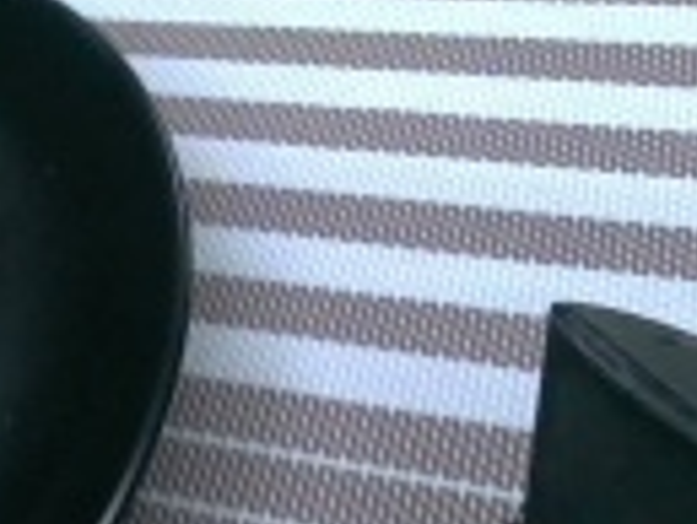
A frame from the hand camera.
- Need the closer of pixel [570, 256] and pixel [348, 35] to the camera.
- pixel [570, 256]
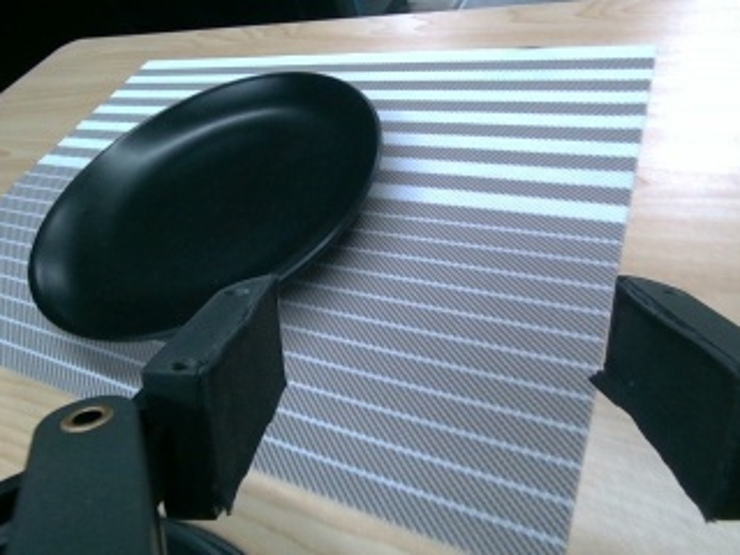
- Need the closer of the placemat at [493, 174] and the plate at [202, 197] to the camera.
- the placemat
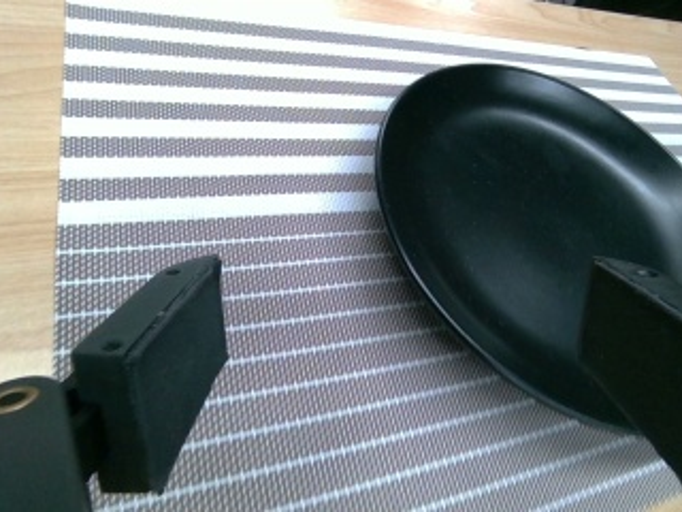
- Need the closer of pixel [216, 461] and pixel [542, 105] to the camera.
- pixel [216, 461]
